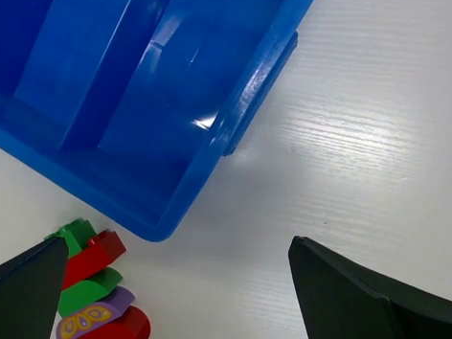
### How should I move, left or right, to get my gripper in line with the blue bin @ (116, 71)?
left

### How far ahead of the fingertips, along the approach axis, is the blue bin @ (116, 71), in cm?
15.0

